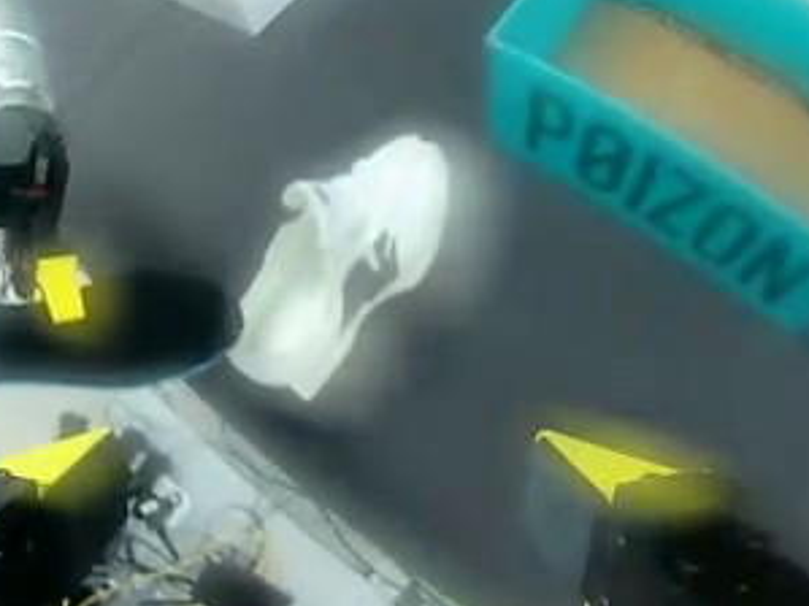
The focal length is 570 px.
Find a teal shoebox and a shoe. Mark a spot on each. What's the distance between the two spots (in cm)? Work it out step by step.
Teal shoebox: at (799, 269), depth ~ 36.6 cm
Shoe: at (361, 242), depth ~ 49.2 cm
Offset in the image plane ~ 37.4 cm
Depth offset = 49.2 - 36.6 = 12.6 cm
Straight-line distance = sqrt(offset in the image plane**2 + depth offset**2) = sqrt(37.4**2 + 12.6**2) = 39.5 cm
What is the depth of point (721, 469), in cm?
40.8
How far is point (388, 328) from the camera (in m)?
0.548
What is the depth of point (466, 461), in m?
0.479
